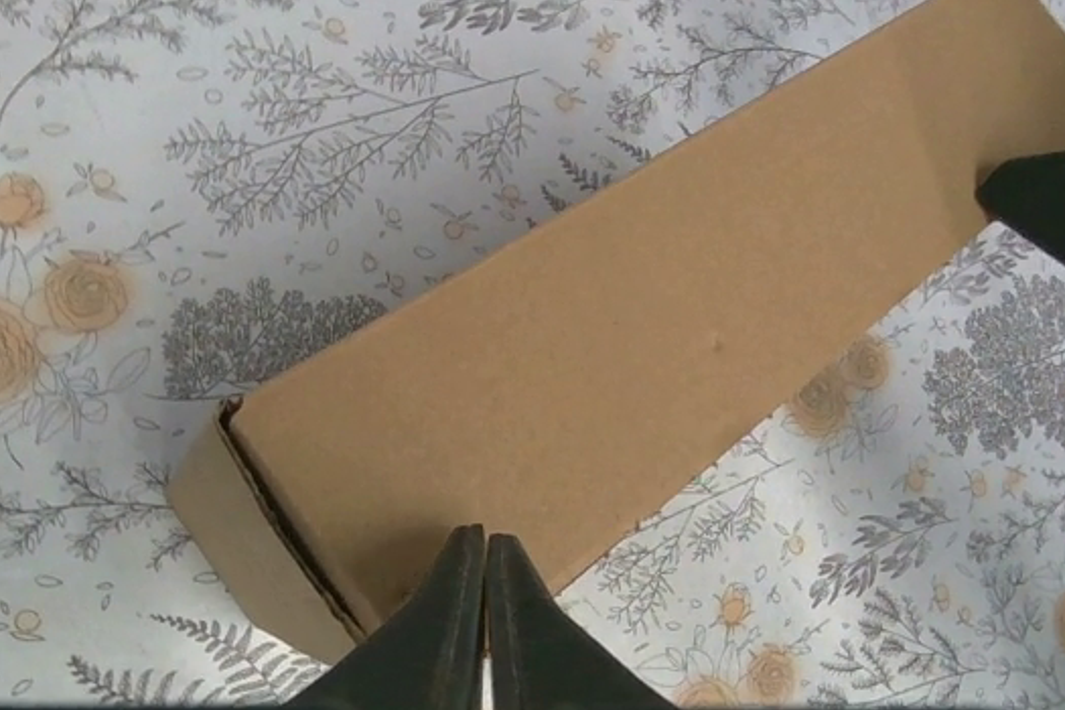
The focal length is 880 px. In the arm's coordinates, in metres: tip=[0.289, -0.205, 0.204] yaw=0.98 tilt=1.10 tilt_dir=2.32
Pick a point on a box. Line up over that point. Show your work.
Box: pixel (502, 410)
Going straight down, the gripper lands at: (287, 573)
Gap right in the picture ≈ 0.004 m
Gap up in the picture ≈ 0.026 m
Picture right, in the arm's axes = (cos(yaw), sin(yaw)) = (cos(0.98), sin(0.98)) = (0.557, 0.830)
Picture up, in the arm's axes = (-sin(yaw), cos(yaw)) = (-0.830, 0.557)
Move = gap right · picture right + gap up · picture up = 0.004 · (0.557, 0.830) + 0.026 · (-0.830, 0.557) = (-0.019, 0.018) m
Goal = tip + move = (0.289, -0.205) + (-0.019, 0.018) = (0.270, -0.187) m
Length of the move = √((-0.019)² + 0.018²) = 0.026 m
Lined up before moving (within 0.02 m)? 0.026 ≥ 0.02, so no
